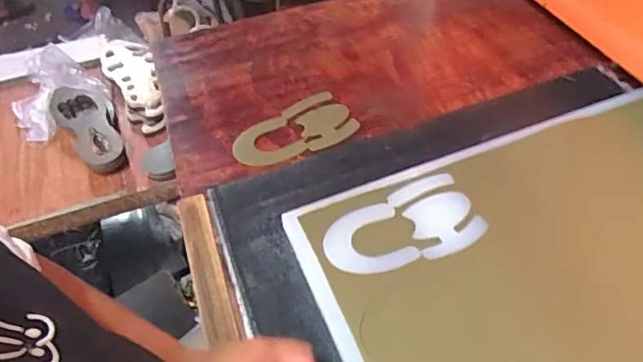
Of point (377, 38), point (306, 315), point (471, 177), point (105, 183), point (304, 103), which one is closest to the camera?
point (306, 315)

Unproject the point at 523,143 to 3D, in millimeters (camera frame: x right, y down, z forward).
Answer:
(244, -46, 658)

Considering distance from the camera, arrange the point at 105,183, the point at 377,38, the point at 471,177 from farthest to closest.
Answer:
the point at 105,183
the point at 377,38
the point at 471,177

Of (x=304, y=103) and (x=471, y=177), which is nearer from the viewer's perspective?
(x=471, y=177)

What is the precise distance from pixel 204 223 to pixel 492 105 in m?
0.436

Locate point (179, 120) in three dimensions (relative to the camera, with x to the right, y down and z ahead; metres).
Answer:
(-0.212, -0.090, 0.810)

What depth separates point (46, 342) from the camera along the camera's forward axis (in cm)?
25.3

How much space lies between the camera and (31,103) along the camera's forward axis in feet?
3.731

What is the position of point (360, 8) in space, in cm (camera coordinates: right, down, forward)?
(7.1, -31.5, 99.2)

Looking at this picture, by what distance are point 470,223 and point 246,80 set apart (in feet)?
1.427

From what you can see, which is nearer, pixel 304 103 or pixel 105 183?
pixel 304 103

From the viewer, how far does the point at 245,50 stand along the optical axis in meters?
0.893

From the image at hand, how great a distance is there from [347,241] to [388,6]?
565 millimetres

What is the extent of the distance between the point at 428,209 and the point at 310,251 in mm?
138

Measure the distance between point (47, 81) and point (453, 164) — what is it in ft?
3.094

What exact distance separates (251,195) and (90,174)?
0.502 meters

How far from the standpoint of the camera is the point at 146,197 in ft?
3.252

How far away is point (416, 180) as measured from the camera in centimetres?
62.8

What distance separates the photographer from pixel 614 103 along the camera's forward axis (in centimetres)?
69.3

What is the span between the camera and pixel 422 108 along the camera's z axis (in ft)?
2.552

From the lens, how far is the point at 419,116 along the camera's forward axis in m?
0.771

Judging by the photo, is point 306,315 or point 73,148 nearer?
point 306,315

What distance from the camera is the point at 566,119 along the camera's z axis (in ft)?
2.220
